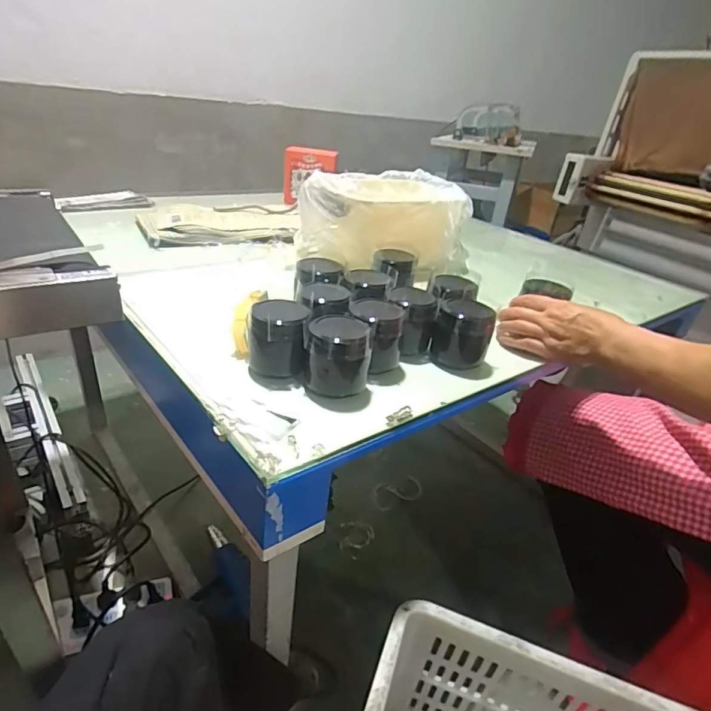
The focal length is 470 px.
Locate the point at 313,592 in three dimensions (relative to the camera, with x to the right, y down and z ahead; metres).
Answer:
(-0.085, 0.478, 0.909)

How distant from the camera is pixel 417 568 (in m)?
1.019

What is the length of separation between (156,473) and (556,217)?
1.723 meters

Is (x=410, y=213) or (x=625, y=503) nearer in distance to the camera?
(x=625, y=503)

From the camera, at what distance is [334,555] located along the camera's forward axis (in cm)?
99.7

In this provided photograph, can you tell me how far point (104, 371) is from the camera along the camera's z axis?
146.4cm

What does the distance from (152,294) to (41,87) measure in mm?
808

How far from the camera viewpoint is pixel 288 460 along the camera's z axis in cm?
39.9

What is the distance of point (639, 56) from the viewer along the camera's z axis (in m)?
1.146

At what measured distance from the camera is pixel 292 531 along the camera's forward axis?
43.5 cm

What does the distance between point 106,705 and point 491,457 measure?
46.11 inches

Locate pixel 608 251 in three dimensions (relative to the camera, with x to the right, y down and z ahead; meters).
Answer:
(0.643, -0.259, 1.279)

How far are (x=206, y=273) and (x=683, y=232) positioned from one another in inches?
40.86

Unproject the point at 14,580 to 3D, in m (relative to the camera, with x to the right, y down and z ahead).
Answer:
(-0.442, 0.292, 0.569)

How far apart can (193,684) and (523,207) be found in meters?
2.016

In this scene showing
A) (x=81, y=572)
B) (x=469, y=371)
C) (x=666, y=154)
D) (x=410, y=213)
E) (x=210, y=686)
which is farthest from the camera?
(x=666, y=154)

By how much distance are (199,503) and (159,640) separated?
71.5 cm

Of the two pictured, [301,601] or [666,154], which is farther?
[666,154]

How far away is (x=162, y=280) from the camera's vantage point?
2.397 ft

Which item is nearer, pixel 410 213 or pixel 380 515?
pixel 410 213

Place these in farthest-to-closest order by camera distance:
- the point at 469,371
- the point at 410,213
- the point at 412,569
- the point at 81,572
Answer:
1. the point at 412,569
2. the point at 81,572
3. the point at 410,213
4. the point at 469,371

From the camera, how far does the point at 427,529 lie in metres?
1.109

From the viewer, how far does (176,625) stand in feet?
1.352
